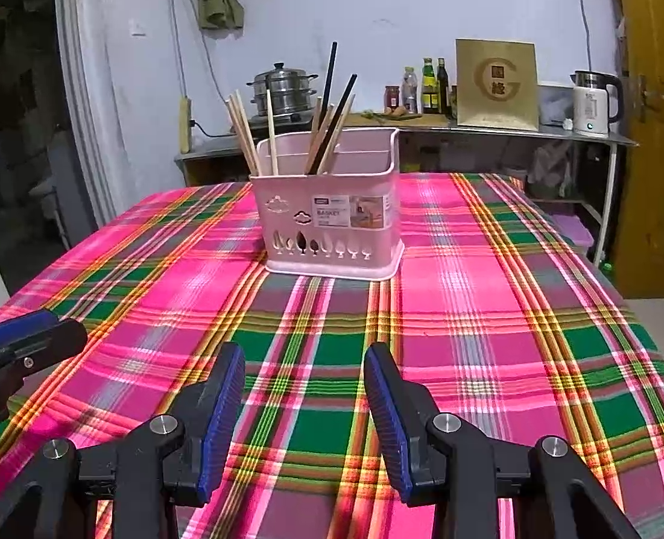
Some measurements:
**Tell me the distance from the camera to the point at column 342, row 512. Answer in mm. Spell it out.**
One hundred sixty-eight millimetres

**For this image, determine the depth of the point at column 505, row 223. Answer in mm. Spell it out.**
Four hundred sixty-four millimetres

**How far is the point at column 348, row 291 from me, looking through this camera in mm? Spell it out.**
Three hundred sixty-one millimetres

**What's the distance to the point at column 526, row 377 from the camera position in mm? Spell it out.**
Two hundred thirty-six millimetres

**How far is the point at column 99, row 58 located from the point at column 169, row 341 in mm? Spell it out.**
One thousand two hundred thirty-eight millimetres

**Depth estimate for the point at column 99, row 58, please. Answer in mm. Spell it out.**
Nine hundred sixty-three millimetres

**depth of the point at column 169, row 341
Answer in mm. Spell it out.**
Three hundred ten millimetres

